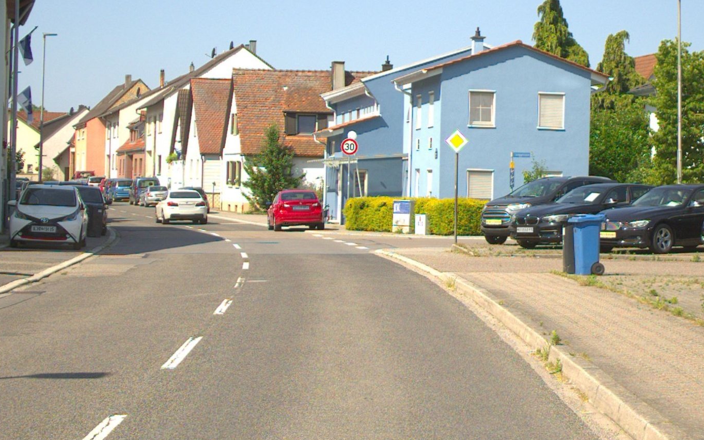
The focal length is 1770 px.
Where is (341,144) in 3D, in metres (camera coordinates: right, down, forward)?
(-0.48, -3.26, 76.60)

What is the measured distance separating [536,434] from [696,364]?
3.35 metres

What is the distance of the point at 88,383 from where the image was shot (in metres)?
13.4

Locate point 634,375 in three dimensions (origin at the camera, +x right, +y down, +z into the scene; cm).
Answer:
(205, 112, 1286)

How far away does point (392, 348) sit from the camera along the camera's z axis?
1621cm

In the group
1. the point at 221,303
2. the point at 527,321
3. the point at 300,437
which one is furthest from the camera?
the point at 221,303

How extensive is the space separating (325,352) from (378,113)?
184 ft

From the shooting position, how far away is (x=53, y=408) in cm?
1209

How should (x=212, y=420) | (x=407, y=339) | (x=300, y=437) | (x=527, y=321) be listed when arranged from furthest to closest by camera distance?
(x=527, y=321), (x=407, y=339), (x=212, y=420), (x=300, y=437)

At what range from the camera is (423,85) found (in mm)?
71649

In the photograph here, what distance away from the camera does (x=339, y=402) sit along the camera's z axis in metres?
12.3

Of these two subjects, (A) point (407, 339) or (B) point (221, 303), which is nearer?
(A) point (407, 339)

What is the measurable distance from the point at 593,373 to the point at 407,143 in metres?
59.1

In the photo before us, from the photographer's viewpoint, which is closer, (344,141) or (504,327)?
(504,327)

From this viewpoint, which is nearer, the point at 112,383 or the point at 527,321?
the point at 112,383

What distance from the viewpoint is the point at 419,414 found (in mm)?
11680

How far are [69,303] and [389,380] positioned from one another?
1012 centimetres

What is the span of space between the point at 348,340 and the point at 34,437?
6.66 m

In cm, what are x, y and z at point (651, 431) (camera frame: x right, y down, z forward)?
(179, 126, 1059)

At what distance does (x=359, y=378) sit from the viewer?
1383 cm

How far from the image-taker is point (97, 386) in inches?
522

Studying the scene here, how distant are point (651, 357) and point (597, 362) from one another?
709 millimetres

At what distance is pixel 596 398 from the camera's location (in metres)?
12.6
